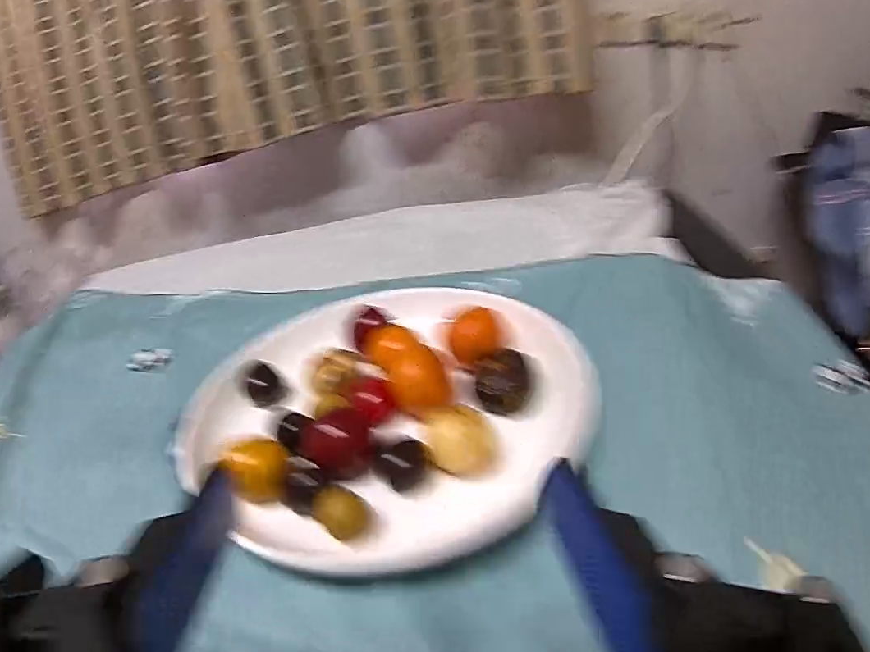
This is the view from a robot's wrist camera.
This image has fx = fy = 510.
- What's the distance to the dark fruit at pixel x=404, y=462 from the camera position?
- 0.263 m
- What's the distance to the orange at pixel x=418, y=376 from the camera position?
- 0.304 m
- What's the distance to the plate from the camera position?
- 0.247 m
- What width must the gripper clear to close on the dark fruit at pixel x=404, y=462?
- 0.028 m
